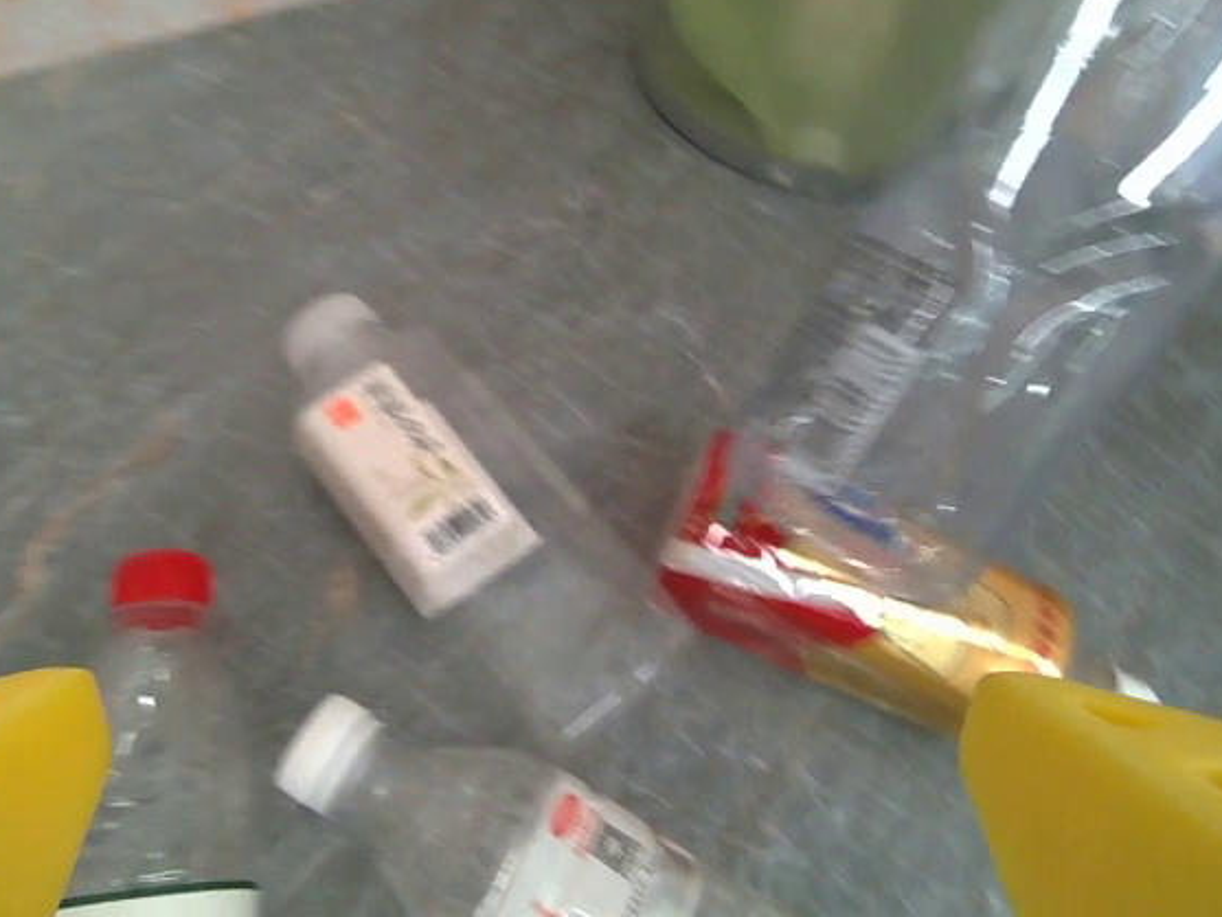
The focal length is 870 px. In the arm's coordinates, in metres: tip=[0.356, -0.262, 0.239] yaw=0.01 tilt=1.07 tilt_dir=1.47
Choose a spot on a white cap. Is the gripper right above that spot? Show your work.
White cap: pixel (330, 740)
Spot straight below the gripper: (420, 876)
Error right in the picture ≈ -0.029 m
Error up in the picture ≈ 0.035 m
Picture right, in the arm's axes = (cos(yaw), sin(yaw)) = (cos(0.01), sin(0.01)) = (1.000, 0.010)
Picture up, in the arm's axes = (-sin(yaw), cos(yaw)) = (-0.010, 1.000)
Move = error right × picture right + error up × picture up = -0.029 × (1.000, 0.010) + 0.035 × (-0.010, 1.000) = (-0.029, 0.035) m
Goal = tip + move = (0.356, -0.262) + (-0.029, 0.035) = (0.327, -0.227) m
Length of the move = √((-0.029)² + 0.035²) = 0.045 m
Lined up (within 0.02 m)? 0.045 ≥ 0.02, so no
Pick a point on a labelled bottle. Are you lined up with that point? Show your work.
Labelled bottle: pixel (170, 850)
Spot straight below the gripper: (420, 876)
Error right in the picture ≈ -0.067 m
Error up in the picture ≈ 0.005 m
Picture right, in the arm's axes = (cos(yaw), sin(yaw)) = (cos(0.01), sin(0.01)) = (1.000, 0.010)
Picture up, in the arm's axes = (-sin(yaw), cos(yaw)) = (-0.010, 1.000)
Move = error right × picture right + error up × picture up = -0.067 × (1.000, 0.010) + 0.005 × (-0.010, 1.000) = (-0.067, 0.004) m
Goal = tip + move = (0.356, -0.262) + (-0.067, 0.004) = (0.289, -0.258) m
Length of the move = √((-0.067)² + 0.004²) = 0.067 m
Lined up (within 0.02 m)? 0.067 ≥ 0.02, so no
